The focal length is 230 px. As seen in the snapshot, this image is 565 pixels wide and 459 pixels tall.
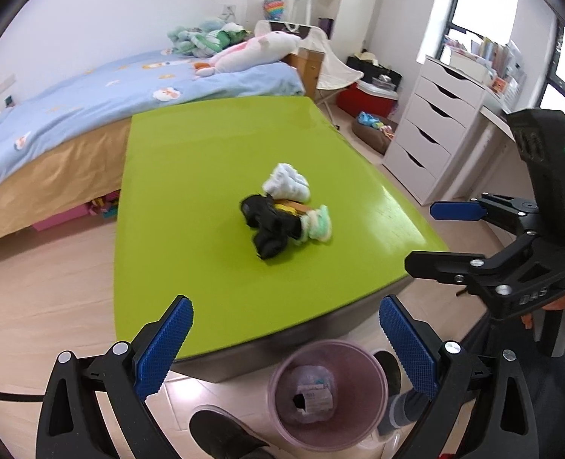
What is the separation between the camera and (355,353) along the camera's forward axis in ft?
1.206

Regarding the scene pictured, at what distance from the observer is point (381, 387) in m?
0.313

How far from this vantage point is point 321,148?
1.424 feet

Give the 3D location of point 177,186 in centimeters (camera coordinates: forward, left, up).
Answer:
(31.0, 15.3, 6.3)

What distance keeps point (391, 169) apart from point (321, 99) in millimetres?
618

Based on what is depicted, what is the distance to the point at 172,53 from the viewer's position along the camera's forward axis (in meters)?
1.009

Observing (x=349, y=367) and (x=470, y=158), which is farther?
(x=470, y=158)

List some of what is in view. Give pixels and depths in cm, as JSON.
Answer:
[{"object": "round translucent pink plastic bin", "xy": [327, 393], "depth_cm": 42.5}, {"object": "bright lime-green glossy tabletop", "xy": [193, 191], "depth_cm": 30.6}]

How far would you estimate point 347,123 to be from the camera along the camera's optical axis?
4.941 feet

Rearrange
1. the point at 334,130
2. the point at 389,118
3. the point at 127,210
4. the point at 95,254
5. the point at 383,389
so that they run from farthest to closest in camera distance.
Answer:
1. the point at 389,118
2. the point at 95,254
3. the point at 334,130
4. the point at 383,389
5. the point at 127,210

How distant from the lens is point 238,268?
0.238 metres

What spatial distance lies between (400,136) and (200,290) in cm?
119.2

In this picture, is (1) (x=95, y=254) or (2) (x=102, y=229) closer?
(1) (x=95, y=254)

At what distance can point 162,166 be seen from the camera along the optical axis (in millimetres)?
338

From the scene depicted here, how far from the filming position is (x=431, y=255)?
117 millimetres

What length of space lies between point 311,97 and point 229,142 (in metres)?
0.412

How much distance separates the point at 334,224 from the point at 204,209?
0.170 m

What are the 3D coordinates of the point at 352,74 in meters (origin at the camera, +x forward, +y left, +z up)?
(1.147, -0.425, 0.958)
